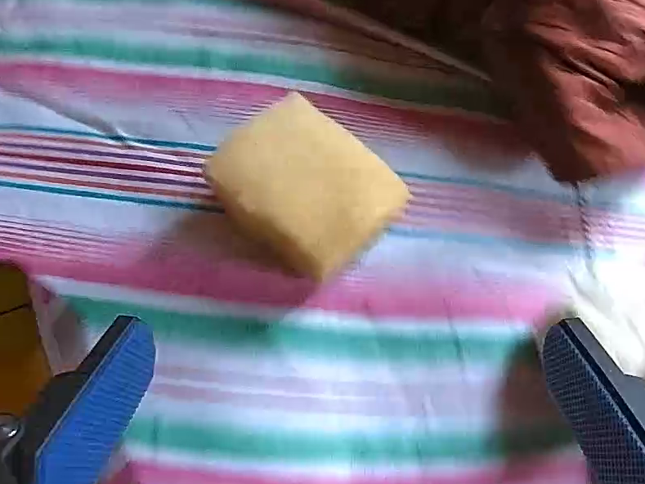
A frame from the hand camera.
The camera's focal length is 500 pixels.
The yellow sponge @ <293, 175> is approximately 6.6 cm in width.
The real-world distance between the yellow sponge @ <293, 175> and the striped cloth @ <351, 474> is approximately 12.2 cm.
